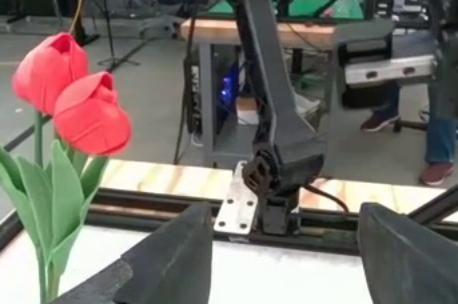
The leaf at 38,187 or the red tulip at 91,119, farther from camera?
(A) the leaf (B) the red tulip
(A)
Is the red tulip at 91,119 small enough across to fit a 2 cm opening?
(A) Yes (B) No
(B)
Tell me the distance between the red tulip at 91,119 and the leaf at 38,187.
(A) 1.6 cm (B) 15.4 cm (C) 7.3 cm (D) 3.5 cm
(C)
